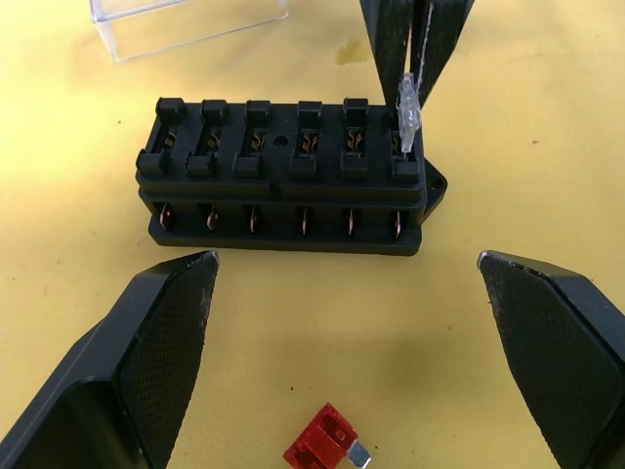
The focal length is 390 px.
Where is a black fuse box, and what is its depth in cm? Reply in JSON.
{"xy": [252, 175], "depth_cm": 12.5}
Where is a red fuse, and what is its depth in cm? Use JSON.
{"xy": [328, 439], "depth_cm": 11.4}
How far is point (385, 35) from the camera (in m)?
0.104
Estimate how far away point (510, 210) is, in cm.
15.0
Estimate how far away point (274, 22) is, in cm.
20.2
